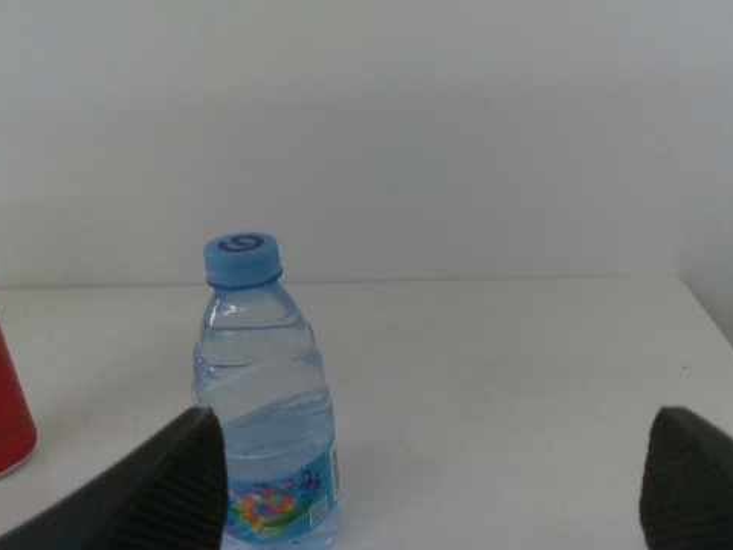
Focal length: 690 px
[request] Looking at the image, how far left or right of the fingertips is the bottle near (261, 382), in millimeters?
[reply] Looks like 67mm to the left.
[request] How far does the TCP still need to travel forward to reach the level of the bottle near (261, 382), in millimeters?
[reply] Close to 172mm.
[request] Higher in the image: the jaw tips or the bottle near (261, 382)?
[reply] In the image, the bottle near (261, 382) appears higher than the jaw tips.
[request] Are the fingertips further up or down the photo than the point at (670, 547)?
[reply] In the photo, the fingertips appear further up.
